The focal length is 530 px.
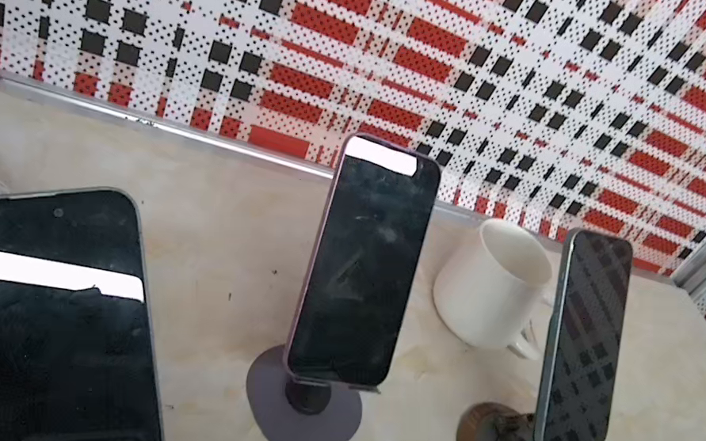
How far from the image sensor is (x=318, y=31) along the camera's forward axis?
0.548 metres

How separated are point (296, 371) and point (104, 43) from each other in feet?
1.243

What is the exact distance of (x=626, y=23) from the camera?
557mm

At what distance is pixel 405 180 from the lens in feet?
1.130

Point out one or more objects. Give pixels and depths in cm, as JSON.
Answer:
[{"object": "white mug", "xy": [494, 290], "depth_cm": 46.0}]

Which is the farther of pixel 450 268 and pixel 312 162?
pixel 312 162

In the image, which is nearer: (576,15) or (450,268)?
(450,268)

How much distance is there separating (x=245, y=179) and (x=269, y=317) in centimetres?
15.3

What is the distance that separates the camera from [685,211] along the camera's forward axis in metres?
0.744

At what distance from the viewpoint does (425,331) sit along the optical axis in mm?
493

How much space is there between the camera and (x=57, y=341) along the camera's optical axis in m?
0.219

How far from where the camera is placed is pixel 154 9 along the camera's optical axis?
20.56 inches

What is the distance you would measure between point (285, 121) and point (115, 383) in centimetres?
42.2

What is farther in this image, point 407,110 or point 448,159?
point 448,159

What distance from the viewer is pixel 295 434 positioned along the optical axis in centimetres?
37.6

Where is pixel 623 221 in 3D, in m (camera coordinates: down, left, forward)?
(0.001, -0.403, 0.752)

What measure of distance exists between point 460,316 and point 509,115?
0.268 metres

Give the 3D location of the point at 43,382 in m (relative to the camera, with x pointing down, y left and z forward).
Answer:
(0.055, 0.113, 0.216)
